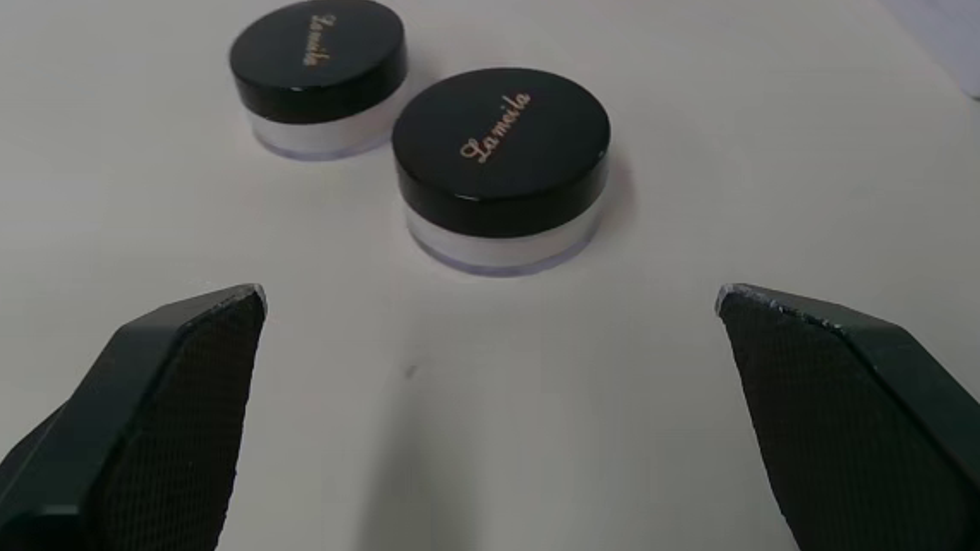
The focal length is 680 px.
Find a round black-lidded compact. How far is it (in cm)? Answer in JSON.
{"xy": [321, 66], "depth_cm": 20.3}
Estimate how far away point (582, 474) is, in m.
0.131
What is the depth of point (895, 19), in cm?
23.4
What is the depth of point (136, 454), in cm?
6.1
